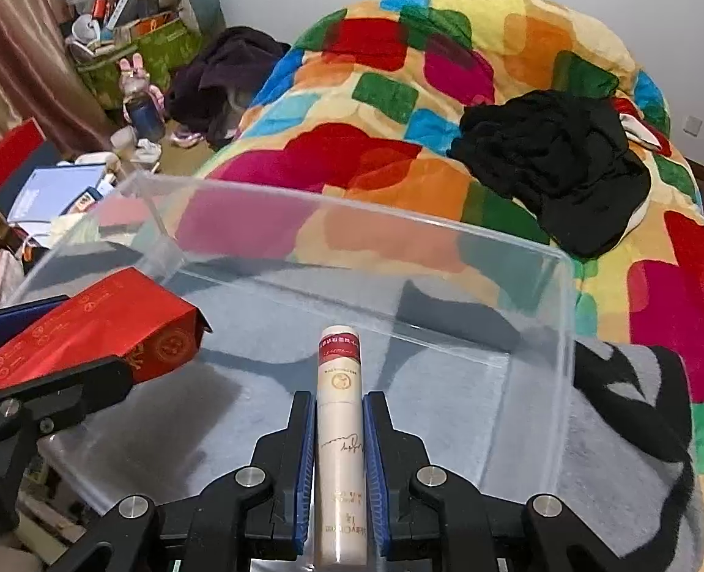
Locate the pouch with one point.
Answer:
[97,340]

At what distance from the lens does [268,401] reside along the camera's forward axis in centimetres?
18.4

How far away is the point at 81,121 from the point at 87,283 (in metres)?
1.738

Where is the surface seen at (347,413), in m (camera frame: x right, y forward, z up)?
(-0.001, 0.109, -0.038)

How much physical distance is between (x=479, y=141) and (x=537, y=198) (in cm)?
11.8

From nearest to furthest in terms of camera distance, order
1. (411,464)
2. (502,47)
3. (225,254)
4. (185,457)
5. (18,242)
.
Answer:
1. (411,464)
2. (185,457)
3. (225,254)
4. (502,47)
5. (18,242)

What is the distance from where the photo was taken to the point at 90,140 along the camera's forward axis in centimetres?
137.0

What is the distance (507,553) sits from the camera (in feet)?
0.199

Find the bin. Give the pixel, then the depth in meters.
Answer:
(562, 346), 0.114 meters

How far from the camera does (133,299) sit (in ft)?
0.458

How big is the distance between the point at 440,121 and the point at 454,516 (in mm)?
616

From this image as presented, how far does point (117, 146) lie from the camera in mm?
839

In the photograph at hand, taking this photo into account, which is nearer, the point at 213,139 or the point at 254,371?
the point at 254,371

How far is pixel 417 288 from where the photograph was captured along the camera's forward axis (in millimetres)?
191

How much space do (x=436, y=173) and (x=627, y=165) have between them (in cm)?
32.0

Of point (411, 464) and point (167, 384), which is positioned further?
point (167, 384)

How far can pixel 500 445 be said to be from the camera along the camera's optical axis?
0.148m

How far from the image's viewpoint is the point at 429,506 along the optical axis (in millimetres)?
70

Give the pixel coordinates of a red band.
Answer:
[339,346]

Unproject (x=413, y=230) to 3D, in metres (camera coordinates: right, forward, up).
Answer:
(0.028, 0.167, 0.025)
